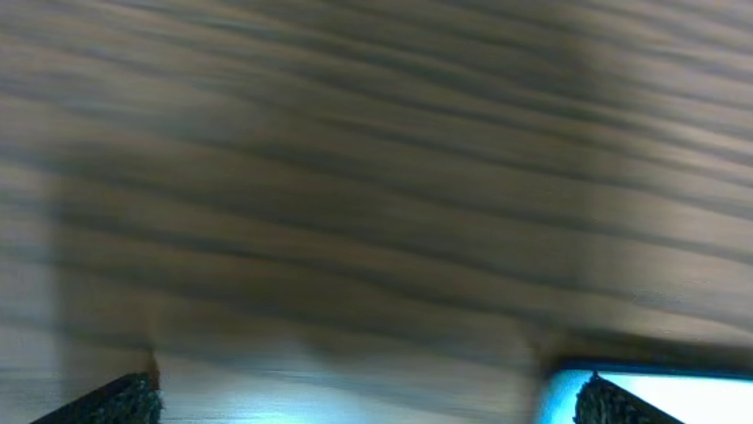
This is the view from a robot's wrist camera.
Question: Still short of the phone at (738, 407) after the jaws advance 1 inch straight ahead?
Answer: no

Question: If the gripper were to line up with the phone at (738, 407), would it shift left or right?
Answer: right

